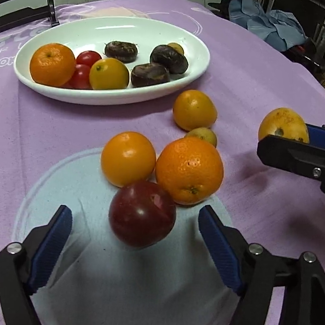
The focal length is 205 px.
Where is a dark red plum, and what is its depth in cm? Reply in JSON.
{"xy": [141, 213], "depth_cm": 10.2}
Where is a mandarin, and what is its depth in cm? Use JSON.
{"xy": [52, 64], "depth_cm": 15.7}
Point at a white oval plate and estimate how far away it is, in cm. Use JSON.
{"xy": [187, 41], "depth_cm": 27.3}
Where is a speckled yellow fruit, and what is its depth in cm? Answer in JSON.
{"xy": [283, 125], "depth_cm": 9.8}
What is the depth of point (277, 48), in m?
0.698
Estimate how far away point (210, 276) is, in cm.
10.8
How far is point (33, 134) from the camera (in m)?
0.174
